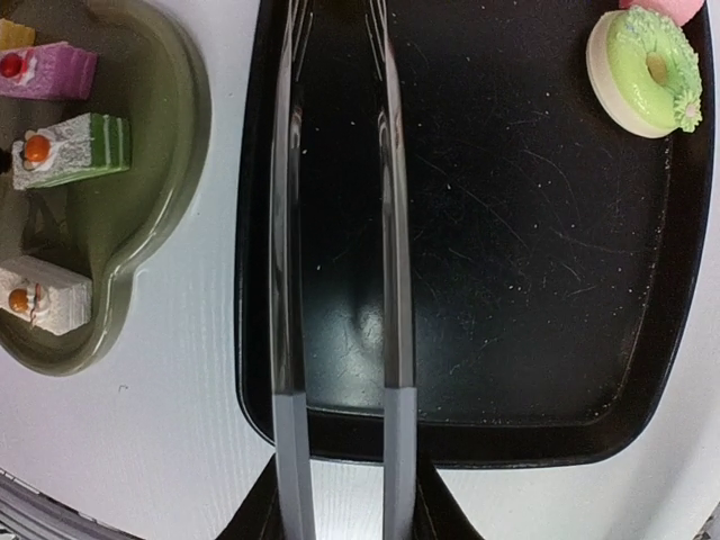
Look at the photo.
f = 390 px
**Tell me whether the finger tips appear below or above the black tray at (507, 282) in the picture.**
In the picture, the finger tips are below the black tray at (507, 282).

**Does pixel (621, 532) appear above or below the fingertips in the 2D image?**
Pixel (621, 532) appears below the fingertips in the 2D image.

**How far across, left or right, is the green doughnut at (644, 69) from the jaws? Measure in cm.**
Something like 13.9 cm to the right.

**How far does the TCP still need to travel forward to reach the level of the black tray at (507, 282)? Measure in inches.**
Approx. 4.0 in.

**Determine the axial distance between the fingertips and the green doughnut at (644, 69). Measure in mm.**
Something like 96 mm.

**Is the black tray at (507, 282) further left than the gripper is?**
No.

